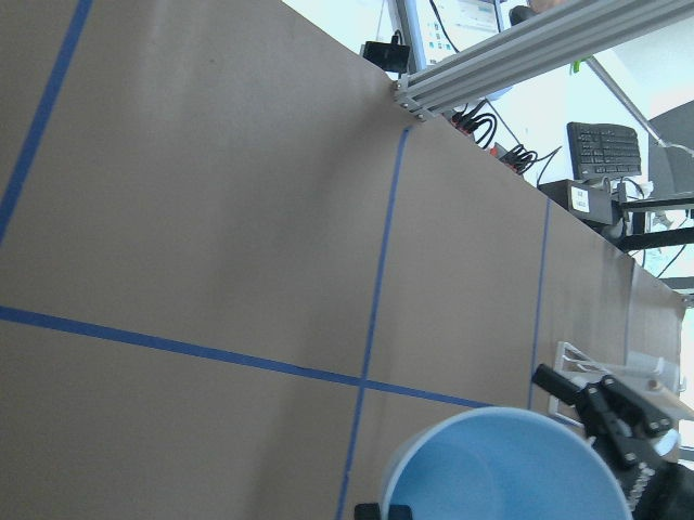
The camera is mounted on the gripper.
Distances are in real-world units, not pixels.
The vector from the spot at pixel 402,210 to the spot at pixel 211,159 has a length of 0.277 m.
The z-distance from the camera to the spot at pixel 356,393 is 0.601 m.
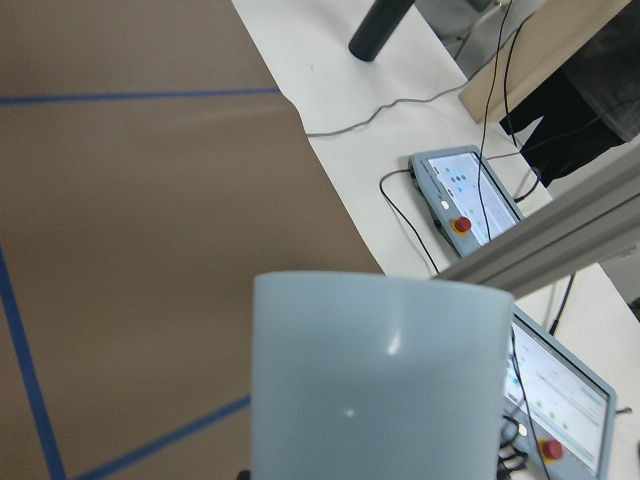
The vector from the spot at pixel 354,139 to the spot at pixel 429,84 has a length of 0.294 m.
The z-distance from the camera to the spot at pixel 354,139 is 0.840 m.
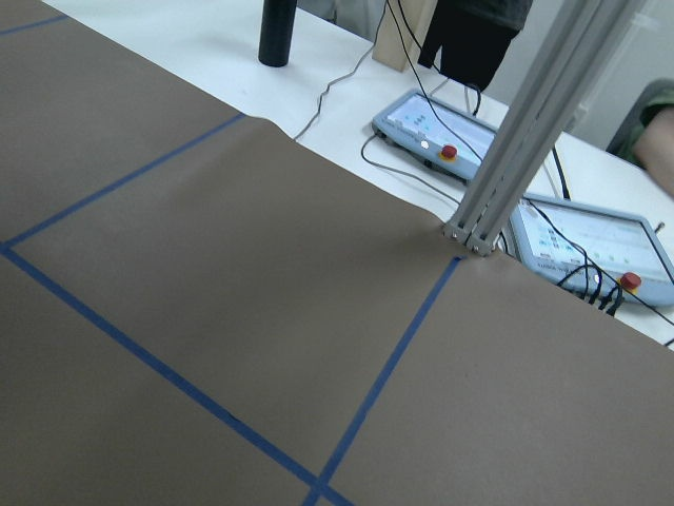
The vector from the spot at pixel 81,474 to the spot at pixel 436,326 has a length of 0.370 m.
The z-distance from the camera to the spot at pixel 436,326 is 0.557 m.
